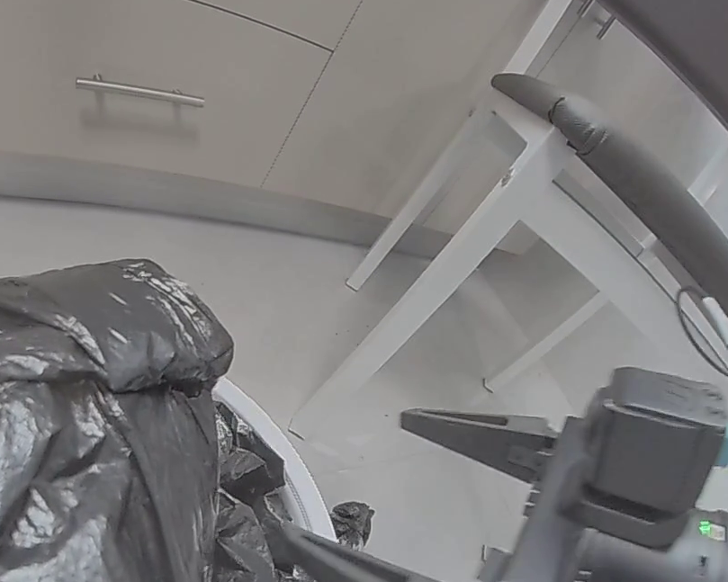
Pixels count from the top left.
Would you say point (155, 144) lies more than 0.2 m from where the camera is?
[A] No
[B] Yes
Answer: [B]
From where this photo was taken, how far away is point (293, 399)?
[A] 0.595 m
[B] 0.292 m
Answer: [A]
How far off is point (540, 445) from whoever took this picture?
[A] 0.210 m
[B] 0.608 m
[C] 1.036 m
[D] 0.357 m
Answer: [A]
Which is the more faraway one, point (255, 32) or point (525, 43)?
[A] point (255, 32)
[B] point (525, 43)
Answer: [B]
